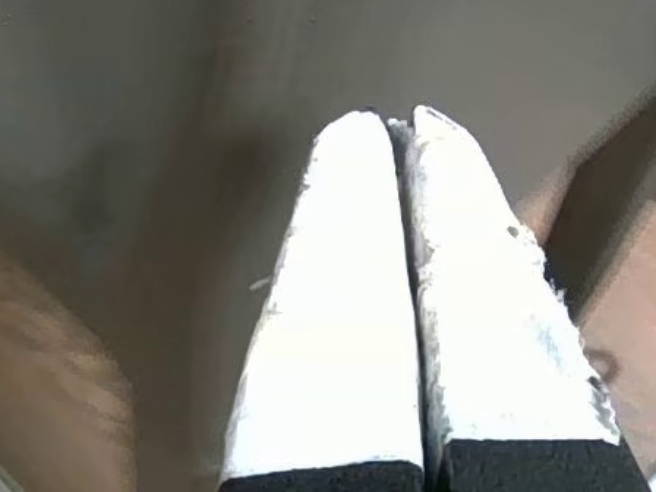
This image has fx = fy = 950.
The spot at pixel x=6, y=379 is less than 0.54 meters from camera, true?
No.
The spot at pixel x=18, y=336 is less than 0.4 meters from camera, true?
No.
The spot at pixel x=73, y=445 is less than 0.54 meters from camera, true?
No.
